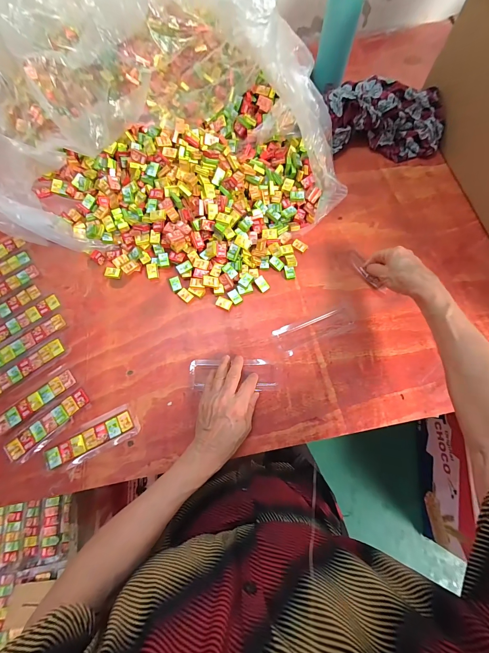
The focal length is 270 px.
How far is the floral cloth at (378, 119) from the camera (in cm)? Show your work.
Edges: (331, 119), (444, 119)
Physical size ≈ 22.6 cm
Size in pixels = 444 − 331 = 113 px
Distance = focal length × physical size ÷ size in pixels = 270 × 22.6 ÷ 113 = 54.0 cm
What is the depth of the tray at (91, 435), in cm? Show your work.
Edges: (45, 463), (132, 417)
Physical size ≈ 13.8 cm
Size in pixels = √((132 − 45)² + (463 − 417)²) = 98 px
Distance = focal length × physical size ÷ size in pixels = 270 × 13.8 ÷ 98 = 38.0 cm
